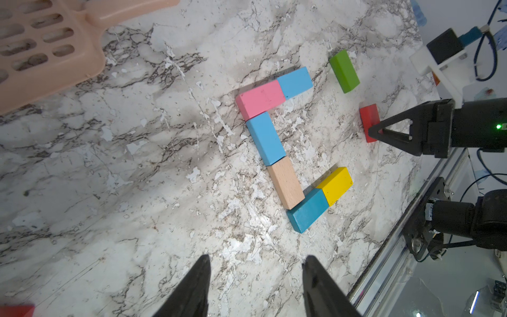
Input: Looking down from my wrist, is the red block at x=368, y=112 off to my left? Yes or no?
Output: No
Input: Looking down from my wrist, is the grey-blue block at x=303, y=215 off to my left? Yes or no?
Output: No
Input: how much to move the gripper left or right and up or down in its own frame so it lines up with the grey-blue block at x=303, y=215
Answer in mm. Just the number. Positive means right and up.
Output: (64, -79)
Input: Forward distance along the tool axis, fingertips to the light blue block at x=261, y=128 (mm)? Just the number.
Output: 150
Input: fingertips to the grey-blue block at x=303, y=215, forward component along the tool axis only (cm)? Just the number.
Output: 11.9
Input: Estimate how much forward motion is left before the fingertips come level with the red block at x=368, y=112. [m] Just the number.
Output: 0.249
